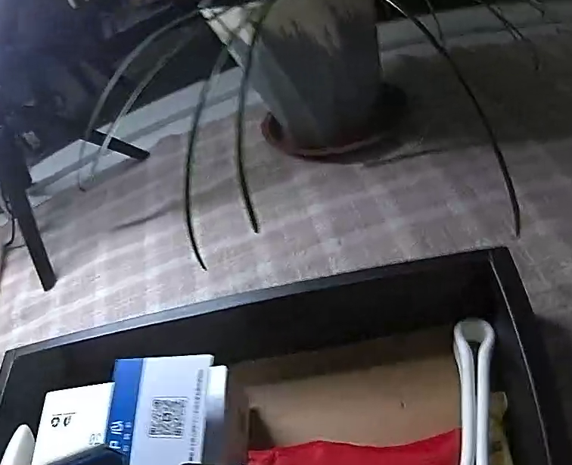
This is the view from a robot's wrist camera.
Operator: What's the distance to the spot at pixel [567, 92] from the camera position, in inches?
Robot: 15.1 inches.
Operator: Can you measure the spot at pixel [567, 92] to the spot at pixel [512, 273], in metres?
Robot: 0.289 metres.
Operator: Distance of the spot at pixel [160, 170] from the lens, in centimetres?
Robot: 46.1 centimetres.
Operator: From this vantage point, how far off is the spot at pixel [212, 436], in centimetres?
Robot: 18.9 centimetres.
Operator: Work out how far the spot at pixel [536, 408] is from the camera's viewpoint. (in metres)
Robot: 0.165 metres.
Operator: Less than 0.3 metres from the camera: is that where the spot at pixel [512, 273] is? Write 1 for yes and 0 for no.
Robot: 1
